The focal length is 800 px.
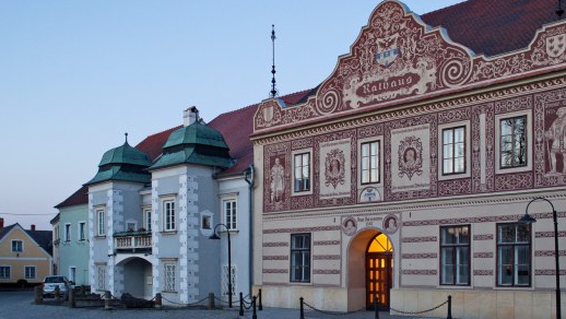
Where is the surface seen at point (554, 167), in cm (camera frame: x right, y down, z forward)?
(774, 23, 2237)

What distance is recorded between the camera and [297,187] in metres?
31.4

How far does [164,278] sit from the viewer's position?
36.2 meters

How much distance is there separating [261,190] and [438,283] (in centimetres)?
1001

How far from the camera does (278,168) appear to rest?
32356 millimetres

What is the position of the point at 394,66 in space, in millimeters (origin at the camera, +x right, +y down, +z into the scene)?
(3877, -3235, 27529)

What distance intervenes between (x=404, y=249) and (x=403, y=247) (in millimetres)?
90

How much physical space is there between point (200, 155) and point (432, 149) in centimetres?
1301

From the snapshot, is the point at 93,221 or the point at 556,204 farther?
the point at 93,221

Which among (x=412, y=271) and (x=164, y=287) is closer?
(x=412, y=271)

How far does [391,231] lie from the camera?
27.2 meters

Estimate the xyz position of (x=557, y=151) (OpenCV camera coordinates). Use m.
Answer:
(7.82, -0.24, 22.33)

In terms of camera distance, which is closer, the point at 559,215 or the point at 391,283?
the point at 559,215

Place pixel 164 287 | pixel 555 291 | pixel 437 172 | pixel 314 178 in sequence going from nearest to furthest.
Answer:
pixel 555 291 → pixel 437 172 → pixel 314 178 → pixel 164 287

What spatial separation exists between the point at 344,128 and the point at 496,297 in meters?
9.02

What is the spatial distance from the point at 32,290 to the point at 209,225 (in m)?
33.1

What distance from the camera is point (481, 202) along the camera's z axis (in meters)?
24.3

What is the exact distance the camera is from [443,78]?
25.7 metres

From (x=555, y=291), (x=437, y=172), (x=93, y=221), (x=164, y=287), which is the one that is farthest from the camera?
(x=93, y=221)

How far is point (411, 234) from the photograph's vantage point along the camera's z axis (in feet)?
86.8

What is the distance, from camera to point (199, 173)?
3552 cm

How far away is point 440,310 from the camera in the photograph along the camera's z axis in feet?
82.3

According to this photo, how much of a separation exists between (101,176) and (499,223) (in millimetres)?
24693
